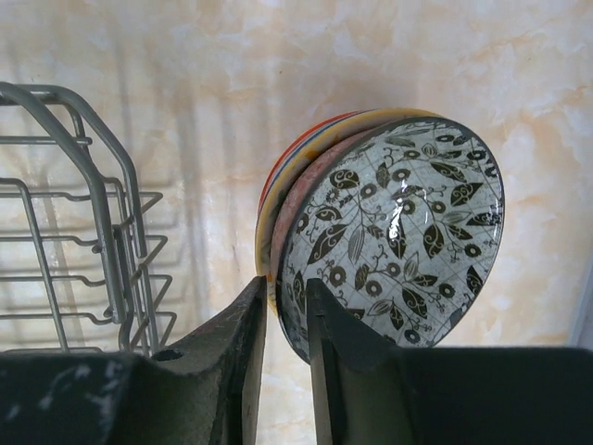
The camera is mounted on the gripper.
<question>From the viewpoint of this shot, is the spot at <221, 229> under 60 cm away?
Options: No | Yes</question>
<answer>Yes</answer>
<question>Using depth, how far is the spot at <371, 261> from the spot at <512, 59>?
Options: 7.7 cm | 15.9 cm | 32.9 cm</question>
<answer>15.9 cm</answer>
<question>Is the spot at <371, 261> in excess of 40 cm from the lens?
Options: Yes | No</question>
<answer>No</answer>
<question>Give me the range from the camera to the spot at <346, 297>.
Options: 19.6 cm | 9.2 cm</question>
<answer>19.6 cm</answer>
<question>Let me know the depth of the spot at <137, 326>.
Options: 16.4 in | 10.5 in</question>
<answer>10.5 in</answer>
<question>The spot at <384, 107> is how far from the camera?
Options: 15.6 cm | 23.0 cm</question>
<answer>23.0 cm</answer>
